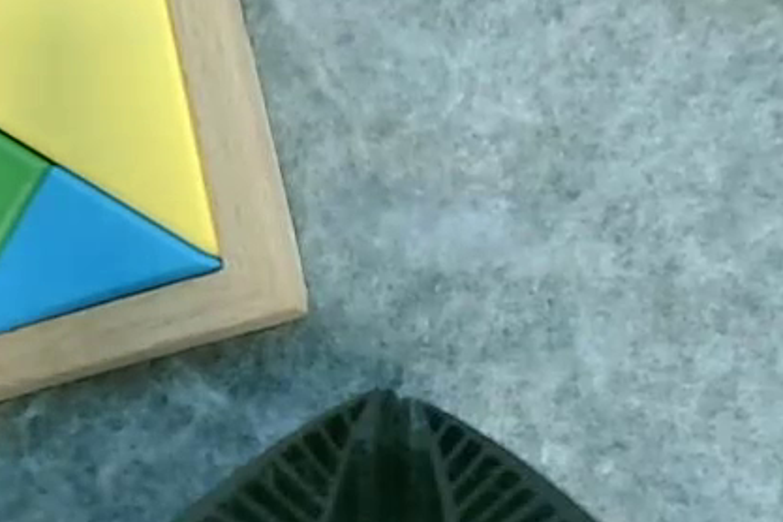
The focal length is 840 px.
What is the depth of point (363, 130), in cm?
14.2
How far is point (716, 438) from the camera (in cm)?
12.8
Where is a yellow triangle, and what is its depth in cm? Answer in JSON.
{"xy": [47, 38], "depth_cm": 14.1}
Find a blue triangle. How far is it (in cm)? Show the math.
Position in the image: (77, 254)
Edges: (47, 173), (86, 306)
Apparent size = √((86 - 47)² + (306 - 173)²) = 139 px
Physical size ≈ 2.3 cm
Distance from the camera = focal length × physical size / apparent size = 840 × 2.3 / 139 = 13.9 cm
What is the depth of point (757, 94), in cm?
13.4
